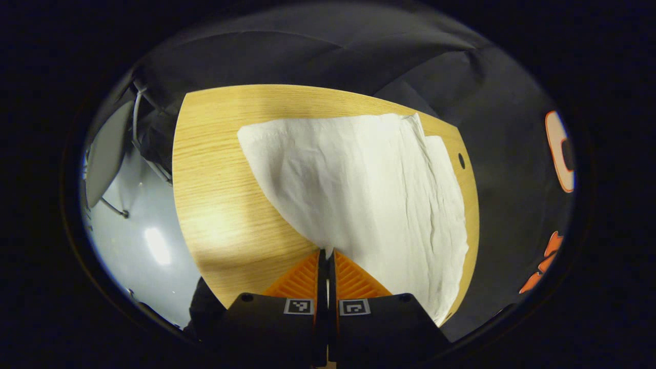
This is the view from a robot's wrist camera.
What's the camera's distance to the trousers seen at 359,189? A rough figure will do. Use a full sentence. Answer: The camera is separated from the trousers seen at 359,189 by 18 centimetres.
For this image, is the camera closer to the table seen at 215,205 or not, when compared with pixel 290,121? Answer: Yes
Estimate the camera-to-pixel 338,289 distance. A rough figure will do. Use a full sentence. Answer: The depth of pixel 338,289 is 8 centimetres.
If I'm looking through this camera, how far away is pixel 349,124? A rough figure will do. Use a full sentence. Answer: Pixel 349,124 has a depth from the camera of 19 centimetres.
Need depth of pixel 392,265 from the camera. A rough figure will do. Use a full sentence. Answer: Pixel 392,265 has a depth from the camera of 18 centimetres.
